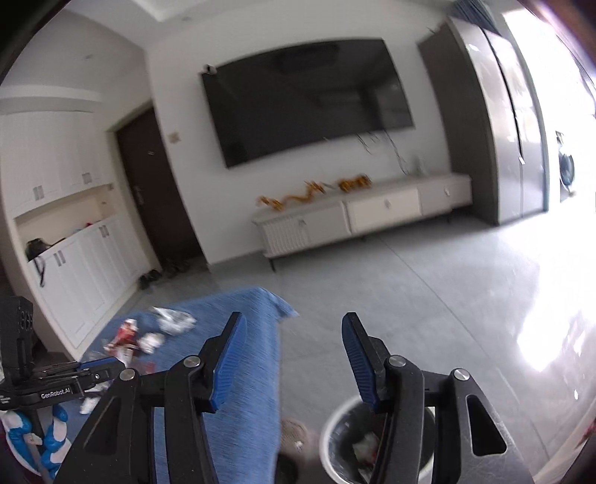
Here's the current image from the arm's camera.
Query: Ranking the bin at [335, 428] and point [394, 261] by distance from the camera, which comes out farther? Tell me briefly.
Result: Point [394, 261] is further away.
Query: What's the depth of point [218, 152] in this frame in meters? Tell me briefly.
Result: That's 1.59 m.
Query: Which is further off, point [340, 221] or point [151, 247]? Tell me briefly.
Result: Point [151, 247] is deeper.
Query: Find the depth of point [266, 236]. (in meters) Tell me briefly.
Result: Roughly 1.60 m.
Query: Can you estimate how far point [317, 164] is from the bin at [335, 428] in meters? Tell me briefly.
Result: Just about 1.67 m.
